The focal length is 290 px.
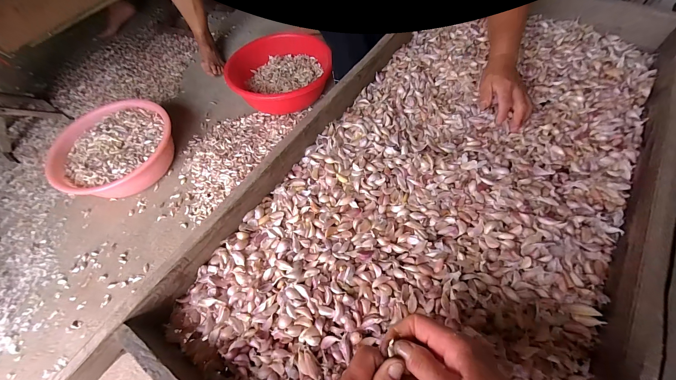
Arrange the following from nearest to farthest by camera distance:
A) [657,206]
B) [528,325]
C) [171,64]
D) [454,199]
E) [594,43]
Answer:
1. [528,325]
2. [454,199]
3. [594,43]
4. [657,206]
5. [171,64]

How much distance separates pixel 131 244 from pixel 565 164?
1.06 m

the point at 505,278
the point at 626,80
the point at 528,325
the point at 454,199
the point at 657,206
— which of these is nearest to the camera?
the point at 528,325

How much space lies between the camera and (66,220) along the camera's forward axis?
0.87 m

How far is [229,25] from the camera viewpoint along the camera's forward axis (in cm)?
141.3

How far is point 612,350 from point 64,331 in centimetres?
107.5

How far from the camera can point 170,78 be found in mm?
1225

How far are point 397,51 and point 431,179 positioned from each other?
0.35 metres

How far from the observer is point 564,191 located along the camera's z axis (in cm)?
44.7

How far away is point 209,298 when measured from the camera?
1.298 ft

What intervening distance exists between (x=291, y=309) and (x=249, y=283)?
0.238 ft

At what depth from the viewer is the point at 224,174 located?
2.978ft

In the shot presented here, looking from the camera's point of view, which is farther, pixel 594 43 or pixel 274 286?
pixel 594 43

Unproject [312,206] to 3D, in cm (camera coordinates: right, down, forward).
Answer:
(-4.2, 2.7, 45.9)

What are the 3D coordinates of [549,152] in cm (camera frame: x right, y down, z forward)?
(36.0, -6.5, 48.7)

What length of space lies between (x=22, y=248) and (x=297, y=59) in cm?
106.0

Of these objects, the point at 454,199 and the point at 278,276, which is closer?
the point at 278,276

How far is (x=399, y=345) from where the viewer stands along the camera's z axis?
0.25 meters

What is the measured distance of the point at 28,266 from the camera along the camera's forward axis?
806 mm

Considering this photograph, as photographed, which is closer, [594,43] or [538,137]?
[538,137]

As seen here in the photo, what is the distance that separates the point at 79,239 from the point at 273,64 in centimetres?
86.7

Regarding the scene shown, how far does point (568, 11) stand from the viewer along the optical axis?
67.7 cm

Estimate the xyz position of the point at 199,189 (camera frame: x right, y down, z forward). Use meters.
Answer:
(-0.439, -0.002, 0.903)
